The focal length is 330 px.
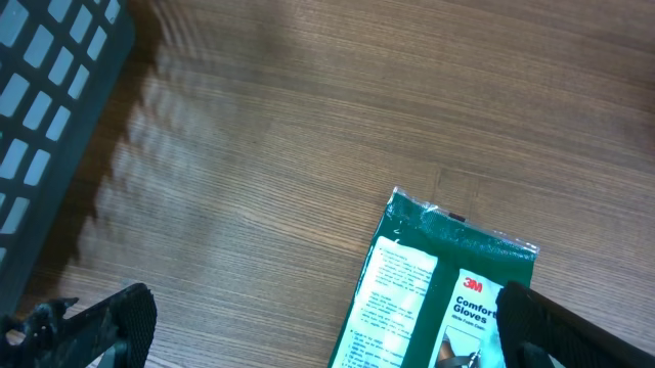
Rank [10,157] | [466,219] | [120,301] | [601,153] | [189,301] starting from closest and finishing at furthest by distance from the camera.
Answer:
[120,301]
[10,157]
[189,301]
[466,219]
[601,153]

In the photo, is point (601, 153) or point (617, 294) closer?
point (617, 294)

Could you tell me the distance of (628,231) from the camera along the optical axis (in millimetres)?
300

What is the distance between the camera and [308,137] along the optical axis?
1.018ft

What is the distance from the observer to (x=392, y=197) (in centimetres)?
29.4

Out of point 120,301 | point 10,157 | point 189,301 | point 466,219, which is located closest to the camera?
point 120,301

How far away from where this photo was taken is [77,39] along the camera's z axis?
24.5 cm

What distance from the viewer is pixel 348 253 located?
0.286 metres

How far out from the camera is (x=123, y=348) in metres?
0.083

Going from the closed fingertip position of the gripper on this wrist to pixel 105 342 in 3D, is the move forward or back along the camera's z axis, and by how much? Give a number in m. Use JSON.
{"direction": "back", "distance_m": 0.020}

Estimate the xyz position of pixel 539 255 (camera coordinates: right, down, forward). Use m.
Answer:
(0.187, 0.062, 0.292)

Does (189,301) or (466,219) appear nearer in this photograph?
(189,301)

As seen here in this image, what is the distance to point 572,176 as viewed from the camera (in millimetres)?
311

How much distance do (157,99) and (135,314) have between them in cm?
27.8

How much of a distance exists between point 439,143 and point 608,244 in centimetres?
17.5

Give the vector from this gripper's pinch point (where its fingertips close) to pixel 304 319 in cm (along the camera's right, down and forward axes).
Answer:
(-1.9, 7.7, 17.7)

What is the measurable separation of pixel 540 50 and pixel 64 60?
1.404 feet

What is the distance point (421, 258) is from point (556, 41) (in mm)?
277

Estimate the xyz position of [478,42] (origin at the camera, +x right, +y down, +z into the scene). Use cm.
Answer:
(15.5, -14.8, 34.3)

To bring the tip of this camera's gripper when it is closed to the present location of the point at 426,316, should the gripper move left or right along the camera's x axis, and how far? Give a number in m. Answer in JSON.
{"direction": "right", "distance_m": 0.078}

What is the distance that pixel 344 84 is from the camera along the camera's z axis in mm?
325

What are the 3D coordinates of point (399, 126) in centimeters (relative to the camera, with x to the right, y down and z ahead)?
(6.7, -5.6, 31.6)

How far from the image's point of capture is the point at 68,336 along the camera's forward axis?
0.066m

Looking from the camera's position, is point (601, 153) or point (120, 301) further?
point (601, 153)

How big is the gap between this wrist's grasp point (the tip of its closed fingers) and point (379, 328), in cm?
18.4

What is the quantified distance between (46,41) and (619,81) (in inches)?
19.70
